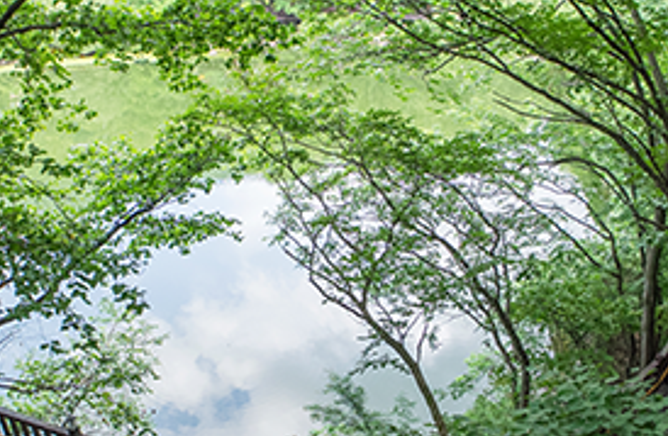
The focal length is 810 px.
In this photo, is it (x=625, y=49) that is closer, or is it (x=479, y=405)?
(x=625, y=49)

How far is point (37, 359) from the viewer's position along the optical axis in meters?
11.9

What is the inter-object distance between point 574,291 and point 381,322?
252 centimetres

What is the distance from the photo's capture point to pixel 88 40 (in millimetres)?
6062

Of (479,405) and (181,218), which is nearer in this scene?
(181,218)

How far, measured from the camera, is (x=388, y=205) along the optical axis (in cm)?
1056

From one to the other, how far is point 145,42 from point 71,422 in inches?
159

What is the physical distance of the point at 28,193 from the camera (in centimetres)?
578

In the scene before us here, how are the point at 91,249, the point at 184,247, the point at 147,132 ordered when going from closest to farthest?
the point at 91,249 < the point at 184,247 < the point at 147,132

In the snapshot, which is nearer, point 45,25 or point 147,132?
point 45,25

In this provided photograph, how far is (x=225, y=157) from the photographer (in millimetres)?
7610

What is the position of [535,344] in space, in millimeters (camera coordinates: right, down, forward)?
(2881, 1848, 11794)

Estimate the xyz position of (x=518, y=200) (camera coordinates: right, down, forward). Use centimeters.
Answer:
(244, -20, 1112)

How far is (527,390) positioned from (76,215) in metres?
6.74

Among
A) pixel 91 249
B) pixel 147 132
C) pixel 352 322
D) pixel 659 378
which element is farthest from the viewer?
pixel 147 132

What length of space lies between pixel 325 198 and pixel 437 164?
2080 millimetres

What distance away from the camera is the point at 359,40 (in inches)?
355

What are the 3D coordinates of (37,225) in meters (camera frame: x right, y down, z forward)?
(-1.97, 0.05, 5.28)

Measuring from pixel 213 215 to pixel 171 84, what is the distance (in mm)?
1160

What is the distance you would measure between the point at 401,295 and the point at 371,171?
1.65 meters

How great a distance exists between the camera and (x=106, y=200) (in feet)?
20.7

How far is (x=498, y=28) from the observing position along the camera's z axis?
24.3ft

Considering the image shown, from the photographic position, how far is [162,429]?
51.4ft
